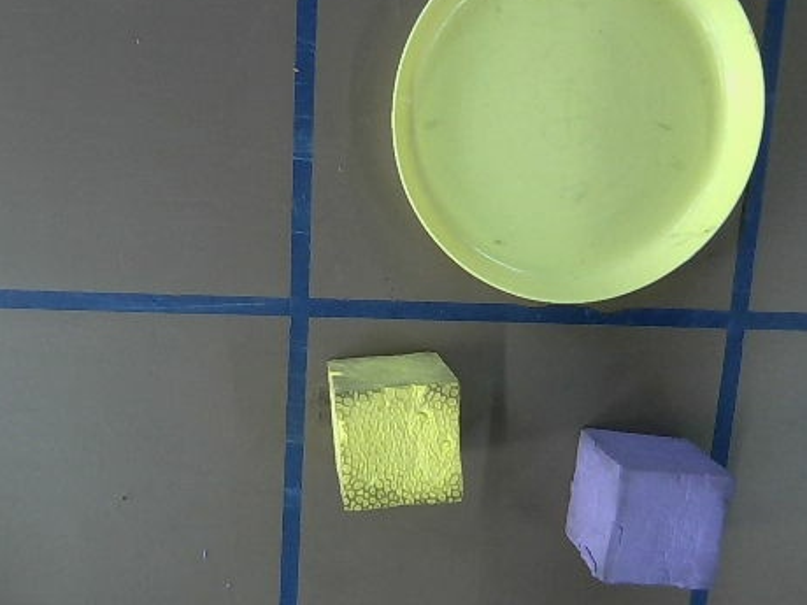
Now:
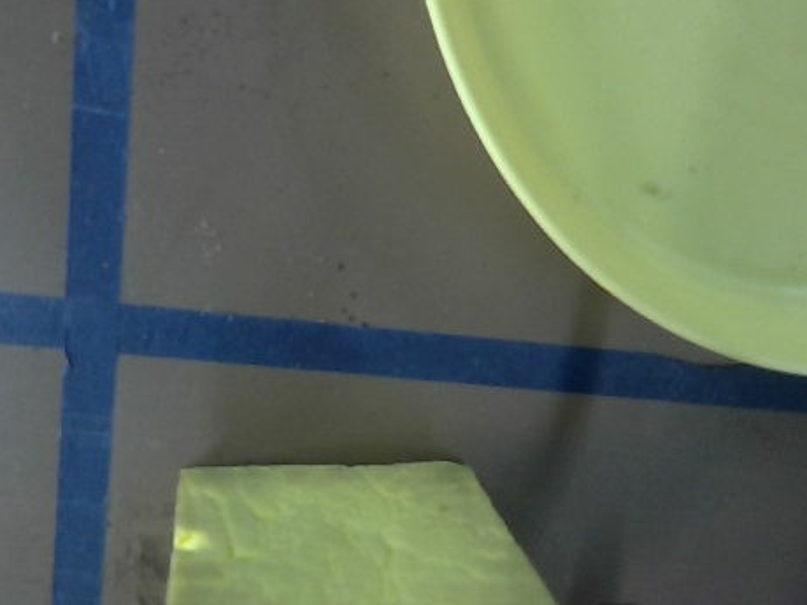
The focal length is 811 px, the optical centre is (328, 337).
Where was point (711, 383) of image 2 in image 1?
[537, 315]
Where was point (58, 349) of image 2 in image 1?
[288, 316]
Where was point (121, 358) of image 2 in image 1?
[310, 318]
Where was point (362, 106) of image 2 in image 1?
[390, 222]
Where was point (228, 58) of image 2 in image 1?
[343, 210]
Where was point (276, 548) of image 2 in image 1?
[371, 371]
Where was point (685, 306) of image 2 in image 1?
[511, 283]
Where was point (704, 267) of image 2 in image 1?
[521, 269]
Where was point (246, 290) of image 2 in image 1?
[354, 290]
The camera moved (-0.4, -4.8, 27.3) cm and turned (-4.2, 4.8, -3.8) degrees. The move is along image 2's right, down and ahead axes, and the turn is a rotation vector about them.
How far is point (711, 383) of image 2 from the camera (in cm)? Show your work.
Same point in image 1: (537, 315)
Lens distortion: small
Without the rotation = (537, 315) rotated by (4.2, -4.8, 3.8) degrees = (470, 268)
Shift in x = 470 − 711 = -241 px
Pixels from centre = 470 − 328 = 142 px
Depth = (focal length × move right − pixels from centre × move ahead) ÷ shift = (811 × (-0.4) − 142 × 27.3) ÷ (-241) = (-324.4 − 3876.6) ÷ (-241) = -4201 ÷ (-241) = 17.4 cm
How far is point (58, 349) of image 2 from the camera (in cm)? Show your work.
Same point in image 1: (288, 316)
Lens distortion: small
Without the rotation = (288, 316) rotated by (4.2, -4.8, 3.8) degrees = (223, 251)
Shift in x = 223 − 58 = 165 px
Pixels from centre = 223 − 328 = -105 px
Depth = (focal length × move right − pixels from centre × move ahead) ÷ shift = (811 × (-0.4) − (-105) × 27.3) ÷ 165 = (-324.4 − (-2866.5)) ÷ 165 = 2542.1 ÷ 165 = 15.4 cm
